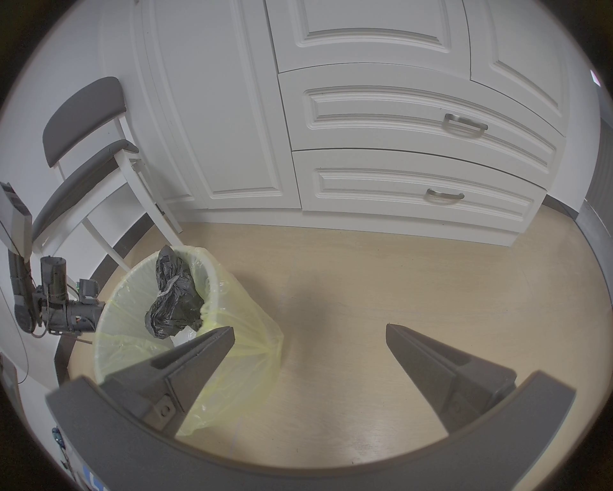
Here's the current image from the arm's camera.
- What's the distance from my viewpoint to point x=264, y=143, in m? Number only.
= 0.373
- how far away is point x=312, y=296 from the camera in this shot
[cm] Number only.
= 39.5
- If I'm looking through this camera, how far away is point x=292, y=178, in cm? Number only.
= 43.5
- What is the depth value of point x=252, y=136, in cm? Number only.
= 36.3
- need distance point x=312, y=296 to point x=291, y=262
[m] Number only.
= 0.127
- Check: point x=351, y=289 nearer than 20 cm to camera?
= no
